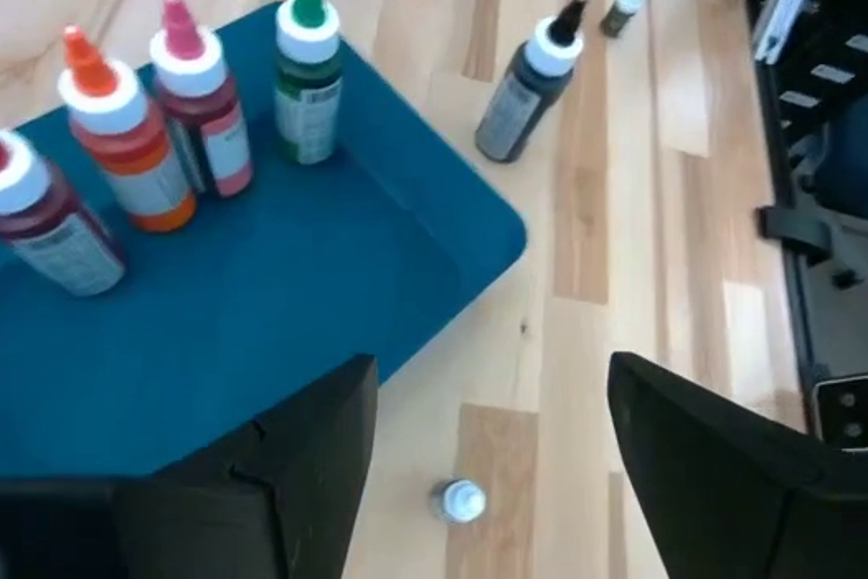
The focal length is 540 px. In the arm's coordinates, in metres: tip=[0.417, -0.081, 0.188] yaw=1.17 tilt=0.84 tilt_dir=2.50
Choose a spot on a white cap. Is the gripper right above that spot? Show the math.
White cap: pixel (307, 45)
Going straight down, the gripper lands at: (376, 483)
Offset right in the picture ≈ -0.057 m
Offset up in the picture ≈ 0.175 m
Picture right, in the arm's axes = (cos(yaw), sin(yaw)) = (cos(1.17), sin(1.17)) = (0.390, 0.921)
Picture up, in the arm's axes = (-sin(yaw), cos(yaw)) = (-0.921, 0.390)
Move = offset right × picture right + offset up × picture up = -0.057 × (0.390, 0.921) + 0.175 × (-0.921, 0.390) = (-0.183, 0.016) m
Target = tip + move = (0.417, -0.081) + (-0.183, 0.016) = (0.234, -0.065) m
Distance to move = √((-0.183)² + 0.016²) = 0.184 m
Lined up (within 0.02 m)? 0.184 ≥ 0.02, so no
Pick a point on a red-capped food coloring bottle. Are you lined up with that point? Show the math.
Red-capped food coloring bottle: pixel (10, 185)
Going straight down, the gripper lands at: (376, 483)
Offset right in the picture ≈ -0.148 m
Offset up in the picture ≈ 0.084 m
Picture right, in the arm's axes = (cos(yaw), sin(yaw)) = (cos(1.17), sin(1.17)) = (0.390, 0.921)
Picture up, in the arm's axes = (-sin(yaw), cos(yaw)) = (-0.921, 0.390)
Move = offset right × picture right + offset up × picture up = -0.148 × (0.390, 0.921) + 0.084 × (-0.921, 0.390) = (-0.135, -0.104) m
Target = tip + move = (0.417, -0.081) + (-0.135, -0.104) = (0.282, -0.185) m
Distance to move = √((-0.135)² + (-0.104)²) = 0.170 m
Lined up (within 0.02 m)? 0.170 ≥ 0.02, so no
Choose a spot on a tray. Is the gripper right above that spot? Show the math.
Tray: pixel (319, 271)
Going straight down, the gripper lands at: (376, 483)
Offset right in the picture ≈ -0.040 m
Offset up in the picture ≈ 0.112 m
Picture right, in the arm's axes = (cos(yaw), sin(yaw)) = (cos(1.17), sin(1.17)) = (0.390, 0.921)
Picture up, in the arm's axes = (-sin(yaw), cos(yaw)) = (-0.921, 0.390)
Move = offset right × picture right + offset up × picture up = -0.040 × (0.390, 0.921) + 0.112 × (-0.921, 0.390) = (-0.119, 0.007) m
Target = tip + move = (0.417, -0.081) + (-0.119, 0.007) = (0.298, -0.074) m
Distance to move = √((-0.119)² + 0.007²) = 0.119 m
Lined up (within 0.02 m)? 0.119 ≥ 0.02, so no
